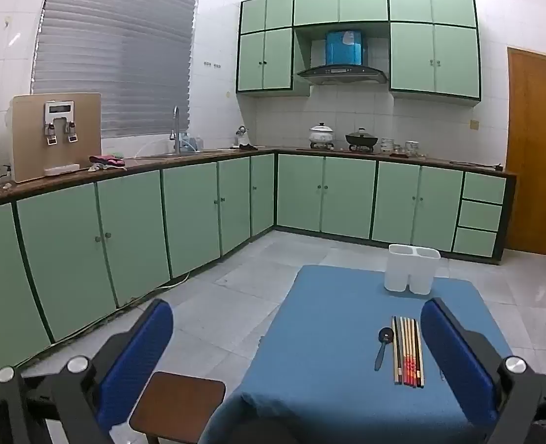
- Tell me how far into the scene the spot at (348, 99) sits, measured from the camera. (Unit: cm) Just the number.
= 281
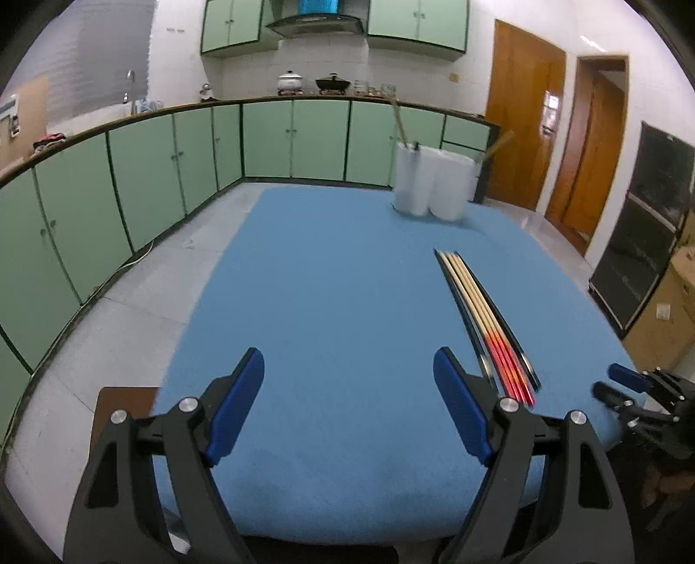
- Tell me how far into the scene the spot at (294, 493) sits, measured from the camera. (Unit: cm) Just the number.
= 13
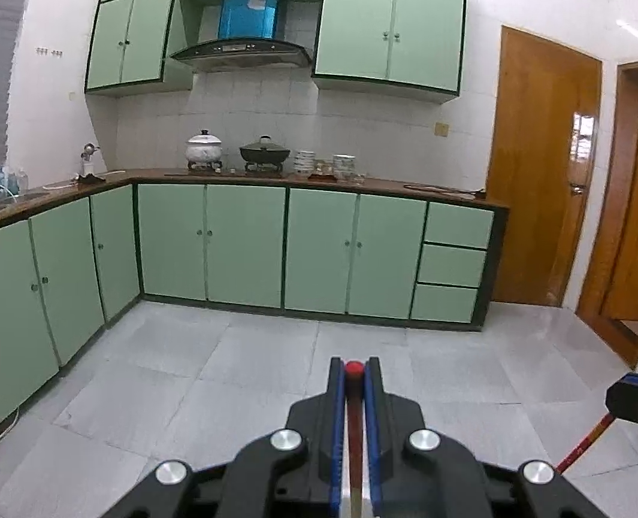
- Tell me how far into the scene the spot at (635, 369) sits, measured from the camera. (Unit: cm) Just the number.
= 158
